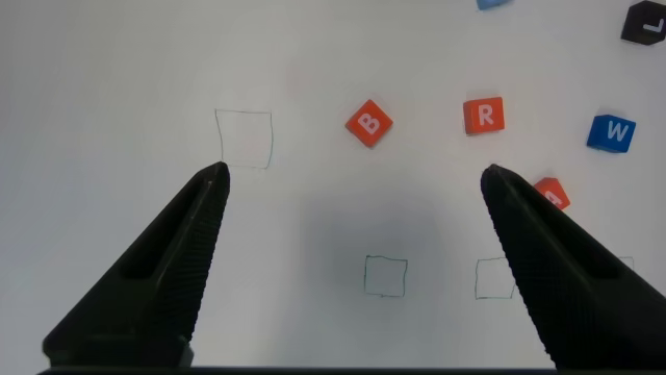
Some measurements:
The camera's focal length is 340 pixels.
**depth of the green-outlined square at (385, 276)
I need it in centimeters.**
about 31.6 centimeters

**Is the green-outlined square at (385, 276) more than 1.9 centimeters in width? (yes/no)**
yes

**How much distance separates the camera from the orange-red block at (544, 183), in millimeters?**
about 309 millimeters

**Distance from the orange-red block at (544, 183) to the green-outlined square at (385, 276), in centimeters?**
about 17.0 centimeters

